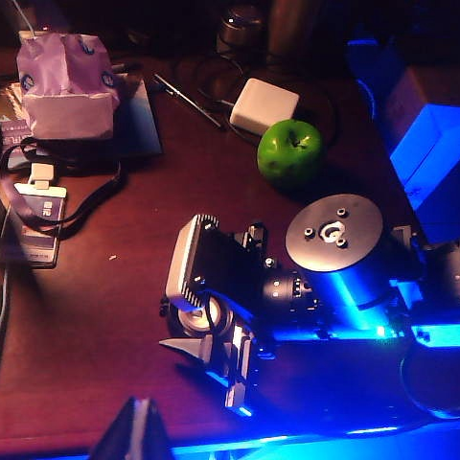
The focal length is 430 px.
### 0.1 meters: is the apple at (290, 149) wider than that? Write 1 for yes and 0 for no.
0

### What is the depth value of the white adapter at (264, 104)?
0.597 meters

